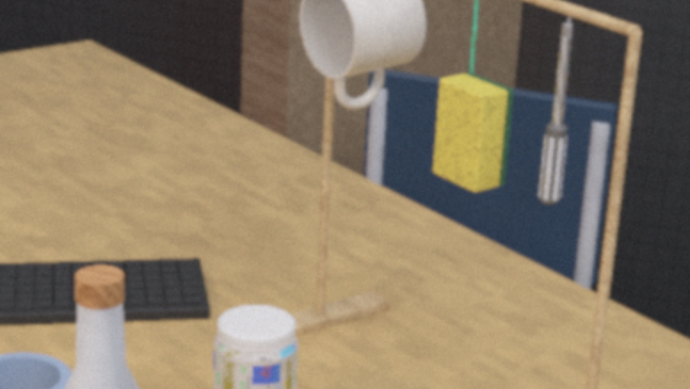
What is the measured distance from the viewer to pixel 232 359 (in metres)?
1.270

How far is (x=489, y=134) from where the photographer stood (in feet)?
4.235

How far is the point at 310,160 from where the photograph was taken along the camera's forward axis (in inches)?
80.63

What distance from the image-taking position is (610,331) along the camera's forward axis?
1612 millimetres

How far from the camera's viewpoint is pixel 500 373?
4.959ft

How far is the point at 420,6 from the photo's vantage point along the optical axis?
1366 mm

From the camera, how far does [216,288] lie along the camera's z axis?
1664 mm
